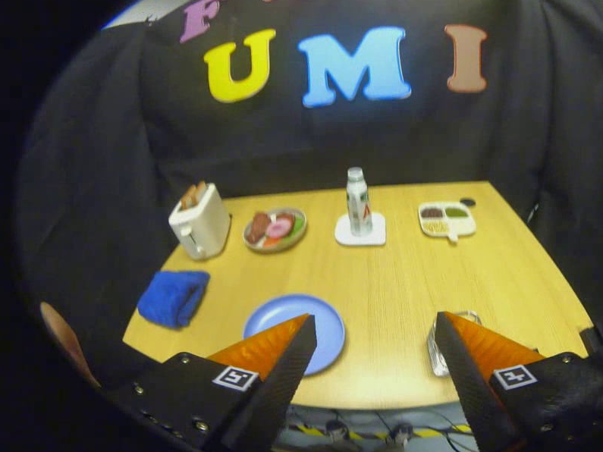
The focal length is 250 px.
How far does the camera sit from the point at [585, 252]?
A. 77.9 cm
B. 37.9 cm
B.
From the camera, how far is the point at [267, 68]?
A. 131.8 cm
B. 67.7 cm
B.
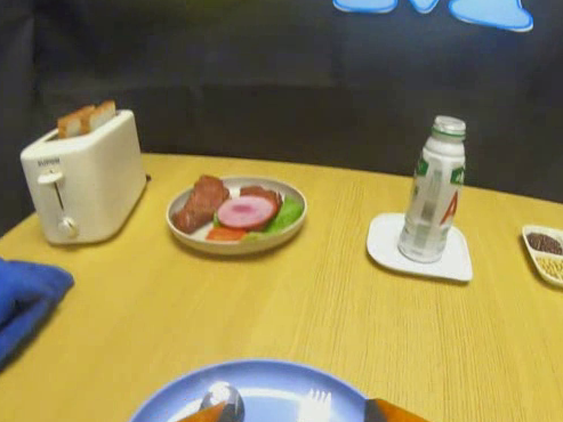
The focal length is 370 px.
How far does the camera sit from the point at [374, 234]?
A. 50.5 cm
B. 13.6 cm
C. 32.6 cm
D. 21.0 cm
A.
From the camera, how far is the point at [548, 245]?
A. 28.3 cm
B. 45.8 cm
B.
